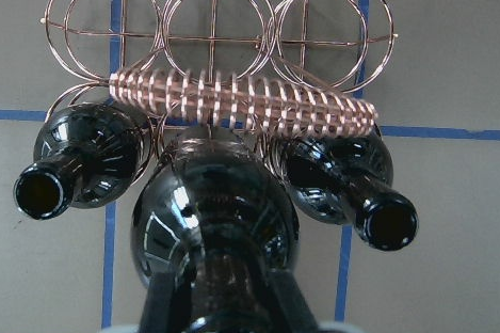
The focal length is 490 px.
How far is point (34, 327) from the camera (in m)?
0.516
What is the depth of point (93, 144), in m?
0.304
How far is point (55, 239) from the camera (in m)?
0.506
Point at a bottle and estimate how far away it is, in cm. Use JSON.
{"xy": [90, 145], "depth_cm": 29.7}
